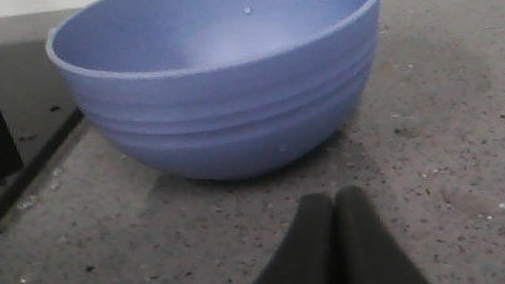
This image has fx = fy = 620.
tool tip to the light blue bowl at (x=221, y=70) along axis: 102 mm
sideways alignment to the light blue bowl: left: 39 mm
